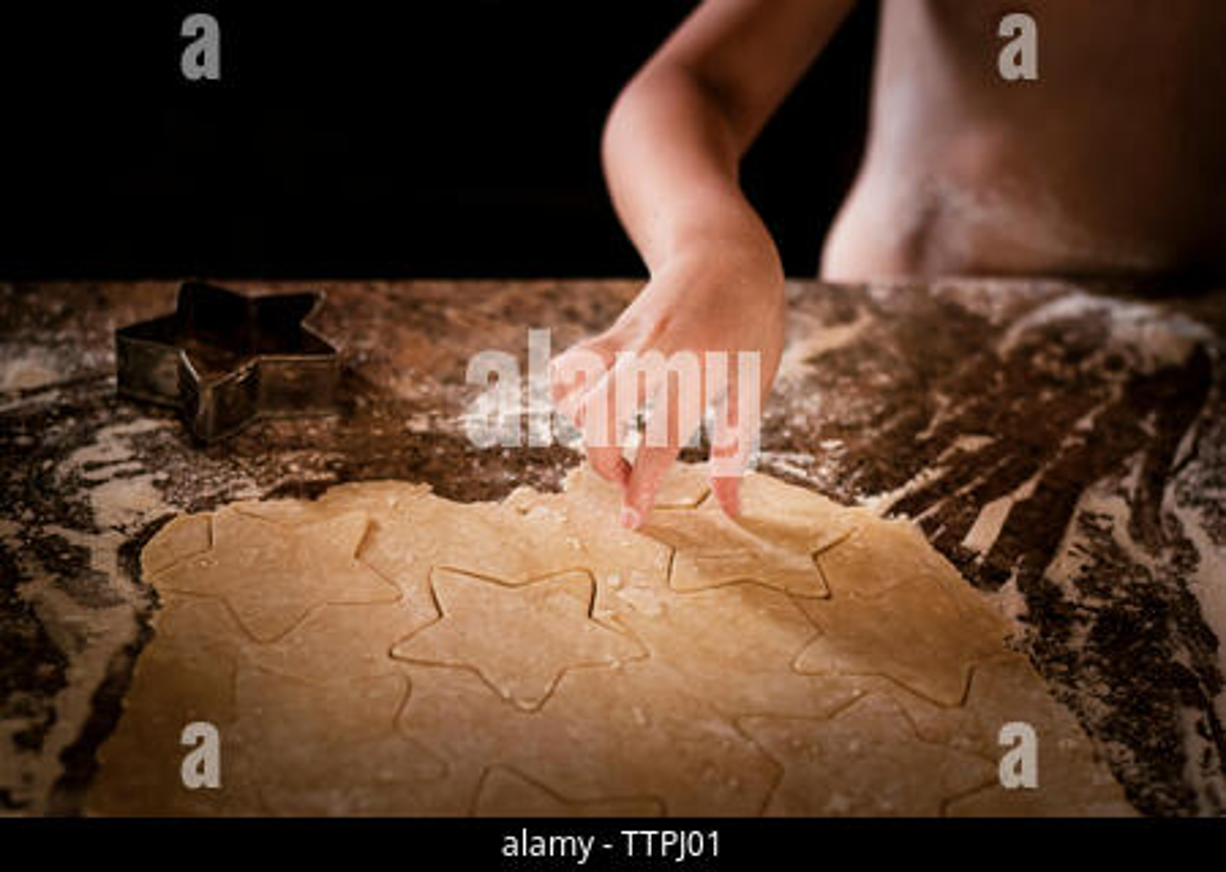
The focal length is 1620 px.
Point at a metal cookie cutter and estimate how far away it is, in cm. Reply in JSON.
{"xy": [230, 361], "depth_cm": 64.6}
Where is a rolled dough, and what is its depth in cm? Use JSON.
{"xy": [578, 663], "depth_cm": 50.8}
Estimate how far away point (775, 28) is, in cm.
75.3
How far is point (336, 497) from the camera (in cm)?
58.2
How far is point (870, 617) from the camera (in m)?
0.54
